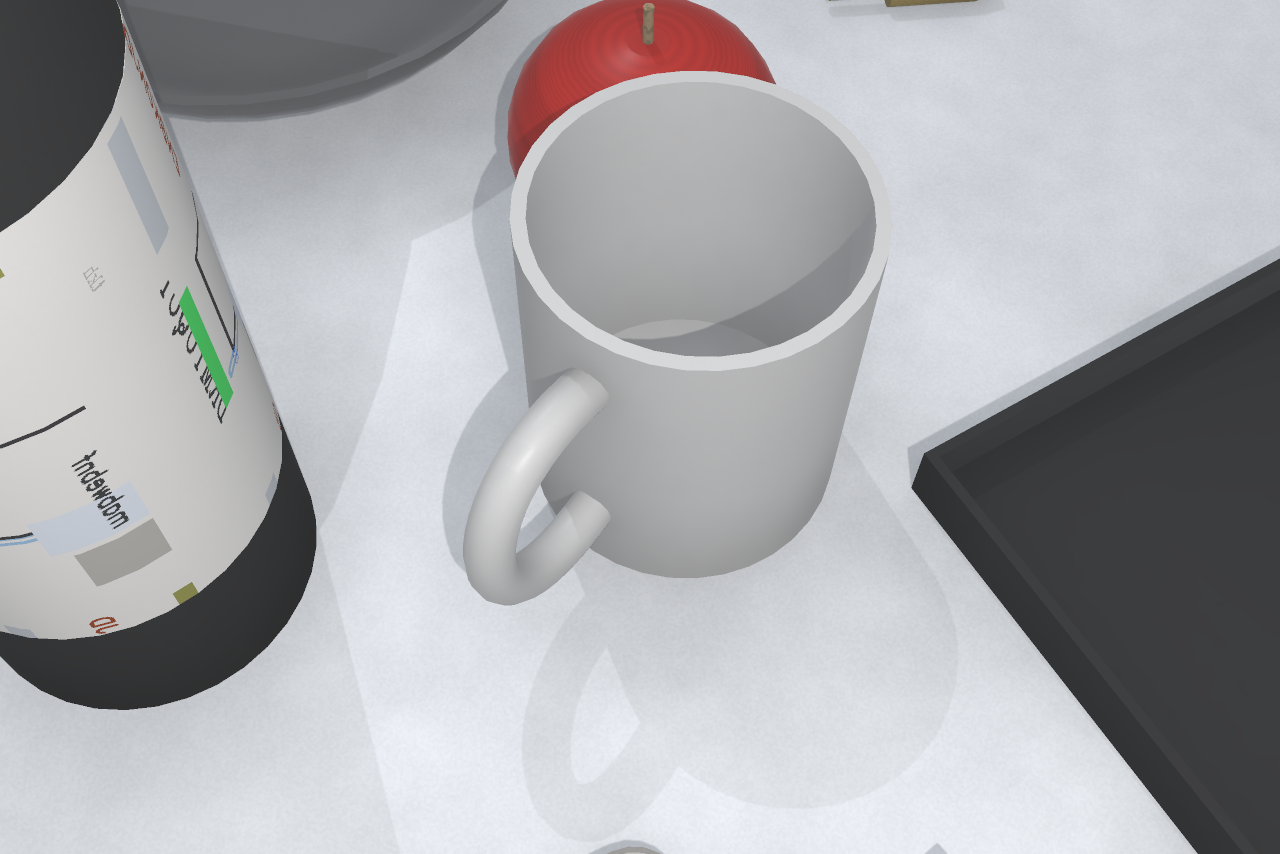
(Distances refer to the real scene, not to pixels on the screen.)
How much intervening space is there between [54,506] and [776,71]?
24.7 centimetres

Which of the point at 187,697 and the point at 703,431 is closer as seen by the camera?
the point at 703,431

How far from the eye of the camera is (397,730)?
308 millimetres

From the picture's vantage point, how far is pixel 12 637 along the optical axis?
27.8 cm

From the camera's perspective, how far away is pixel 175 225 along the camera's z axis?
225 millimetres

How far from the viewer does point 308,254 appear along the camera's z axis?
37.2 centimetres

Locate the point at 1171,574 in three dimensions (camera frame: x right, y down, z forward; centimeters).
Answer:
(12.1, 3.3, 32.6)

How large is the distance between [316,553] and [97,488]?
95mm

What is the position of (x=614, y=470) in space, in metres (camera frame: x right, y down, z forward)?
(-0.005, 0.009, 0.291)

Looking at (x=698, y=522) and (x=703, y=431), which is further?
(x=698, y=522)

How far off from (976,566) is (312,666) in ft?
0.494

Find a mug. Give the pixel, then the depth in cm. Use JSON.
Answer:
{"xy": [683, 269], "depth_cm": 34.1}

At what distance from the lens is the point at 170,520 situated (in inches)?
10.13

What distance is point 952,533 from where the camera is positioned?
1.086 ft

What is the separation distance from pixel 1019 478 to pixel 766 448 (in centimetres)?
8.6

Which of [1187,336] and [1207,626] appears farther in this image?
[1187,336]

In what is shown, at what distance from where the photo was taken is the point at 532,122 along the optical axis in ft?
1.091

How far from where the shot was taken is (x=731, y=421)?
0.268 m
